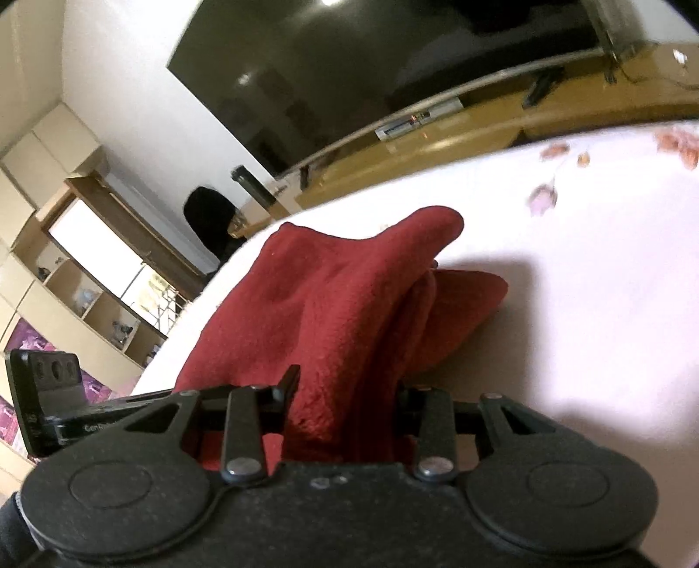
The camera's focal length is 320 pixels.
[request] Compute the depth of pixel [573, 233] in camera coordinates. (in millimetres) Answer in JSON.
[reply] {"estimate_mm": 184}
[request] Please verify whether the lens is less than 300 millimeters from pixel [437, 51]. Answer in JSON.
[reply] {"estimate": false}
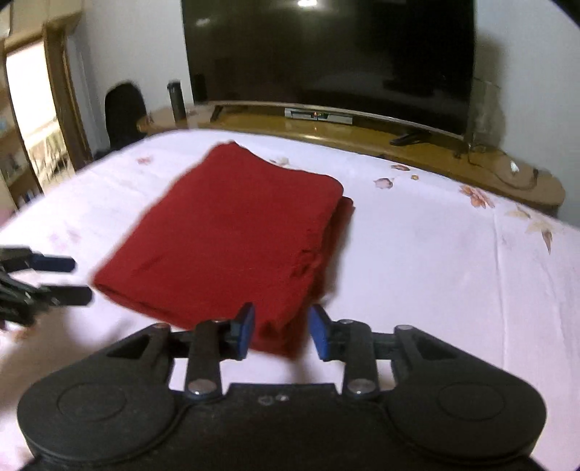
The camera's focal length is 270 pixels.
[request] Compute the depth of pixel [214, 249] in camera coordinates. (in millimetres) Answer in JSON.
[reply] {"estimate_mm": 240}
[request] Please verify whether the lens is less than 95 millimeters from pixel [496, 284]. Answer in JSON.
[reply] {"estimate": false}
